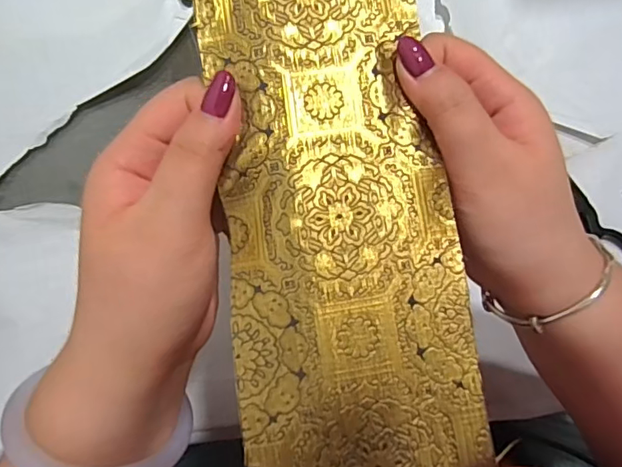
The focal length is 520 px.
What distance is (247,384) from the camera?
20.5cm

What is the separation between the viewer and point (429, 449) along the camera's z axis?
0.201 meters

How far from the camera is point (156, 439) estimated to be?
26.4 cm

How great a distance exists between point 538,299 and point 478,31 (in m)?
0.274

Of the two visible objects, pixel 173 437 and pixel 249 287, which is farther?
pixel 173 437

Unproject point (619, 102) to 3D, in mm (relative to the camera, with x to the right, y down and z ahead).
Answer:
(257, -109, 408)

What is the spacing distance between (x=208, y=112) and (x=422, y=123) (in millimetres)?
86

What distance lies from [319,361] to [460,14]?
12.96 inches

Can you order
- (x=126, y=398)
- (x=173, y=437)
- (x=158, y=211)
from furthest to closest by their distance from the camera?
(x=173, y=437), (x=126, y=398), (x=158, y=211)

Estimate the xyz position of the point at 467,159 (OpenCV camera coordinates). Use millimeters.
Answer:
(63, -30, 201)

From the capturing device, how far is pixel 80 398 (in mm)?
224

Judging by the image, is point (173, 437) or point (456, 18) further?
point (456, 18)

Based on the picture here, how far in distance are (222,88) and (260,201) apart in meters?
0.046

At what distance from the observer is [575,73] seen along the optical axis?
41.1 cm

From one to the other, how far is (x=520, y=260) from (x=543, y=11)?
0.304 metres

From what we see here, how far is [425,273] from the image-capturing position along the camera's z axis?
205mm

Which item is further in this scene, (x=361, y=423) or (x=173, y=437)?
(x=173, y=437)

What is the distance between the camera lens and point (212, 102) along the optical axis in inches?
7.91

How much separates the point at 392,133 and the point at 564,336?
0.418ft

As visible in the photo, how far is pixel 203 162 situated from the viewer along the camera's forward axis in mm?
196

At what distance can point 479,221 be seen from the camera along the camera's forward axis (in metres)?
0.211

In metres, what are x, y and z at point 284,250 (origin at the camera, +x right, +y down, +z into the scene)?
(-0.010, 0.006, 0.205)

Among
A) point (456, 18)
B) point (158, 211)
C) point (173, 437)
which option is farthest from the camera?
point (456, 18)
